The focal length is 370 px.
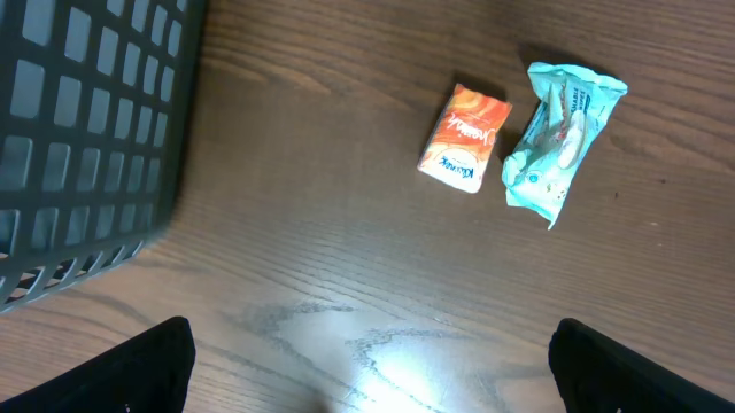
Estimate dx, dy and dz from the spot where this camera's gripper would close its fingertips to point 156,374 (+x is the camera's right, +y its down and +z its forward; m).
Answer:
(-0.046, 0.003, -0.015)

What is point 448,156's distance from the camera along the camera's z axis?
0.941 ft

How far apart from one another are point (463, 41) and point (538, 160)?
123 mm

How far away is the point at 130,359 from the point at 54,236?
0.597ft

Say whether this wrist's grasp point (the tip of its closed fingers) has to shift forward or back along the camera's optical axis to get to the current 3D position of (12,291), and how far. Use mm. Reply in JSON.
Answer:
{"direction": "forward", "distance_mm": 94}

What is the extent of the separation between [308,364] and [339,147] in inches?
7.74

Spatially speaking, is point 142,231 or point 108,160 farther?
point 142,231

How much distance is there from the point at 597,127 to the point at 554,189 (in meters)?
0.059

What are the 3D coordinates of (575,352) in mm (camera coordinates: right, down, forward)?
(47, 33, 85)

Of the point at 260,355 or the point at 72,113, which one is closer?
the point at 72,113

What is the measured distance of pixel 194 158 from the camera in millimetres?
342

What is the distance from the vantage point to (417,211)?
12.74 inches

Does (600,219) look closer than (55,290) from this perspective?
No

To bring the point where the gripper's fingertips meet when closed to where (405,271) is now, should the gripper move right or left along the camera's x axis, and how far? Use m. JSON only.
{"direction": "right", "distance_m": 0.032}

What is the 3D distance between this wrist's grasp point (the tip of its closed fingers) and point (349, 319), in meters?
0.245

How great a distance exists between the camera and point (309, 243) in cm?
33.3

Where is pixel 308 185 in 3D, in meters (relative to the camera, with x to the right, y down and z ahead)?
(-0.055, -0.020, 0.332)

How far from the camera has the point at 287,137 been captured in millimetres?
334

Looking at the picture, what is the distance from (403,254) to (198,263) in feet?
0.622

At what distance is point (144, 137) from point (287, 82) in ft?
0.416

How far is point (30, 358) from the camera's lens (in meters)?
0.363

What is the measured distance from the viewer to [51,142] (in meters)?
0.188

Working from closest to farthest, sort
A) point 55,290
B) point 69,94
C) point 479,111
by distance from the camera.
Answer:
1. point 69,94
2. point 55,290
3. point 479,111

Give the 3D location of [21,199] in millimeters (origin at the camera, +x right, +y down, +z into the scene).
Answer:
(-168, -4, 177)

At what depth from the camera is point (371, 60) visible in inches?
12.80

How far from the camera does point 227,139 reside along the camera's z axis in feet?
1.112

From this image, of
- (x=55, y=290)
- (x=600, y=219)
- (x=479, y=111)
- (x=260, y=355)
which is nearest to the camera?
(x=55, y=290)
